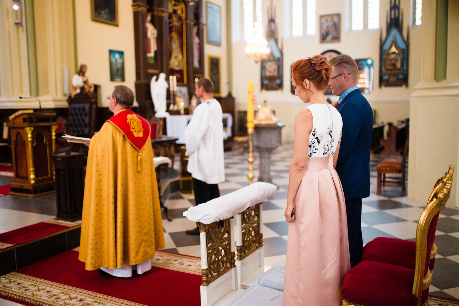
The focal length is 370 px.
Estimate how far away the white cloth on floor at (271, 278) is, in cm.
248.2
